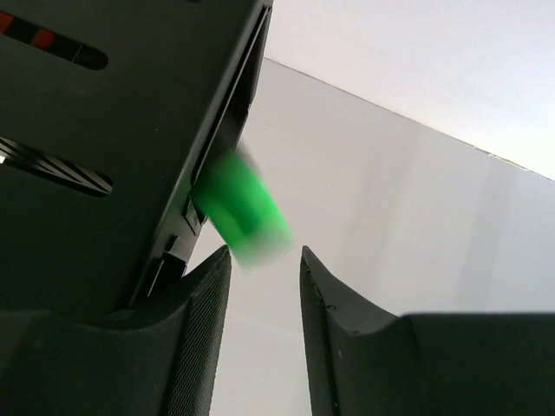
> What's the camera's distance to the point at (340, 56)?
0.472 m
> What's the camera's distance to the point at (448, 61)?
0.417 m
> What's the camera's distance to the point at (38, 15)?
0.089 m
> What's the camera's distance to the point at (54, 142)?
0.085 m
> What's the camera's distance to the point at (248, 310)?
0.456 m
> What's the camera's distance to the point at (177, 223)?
0.107 m
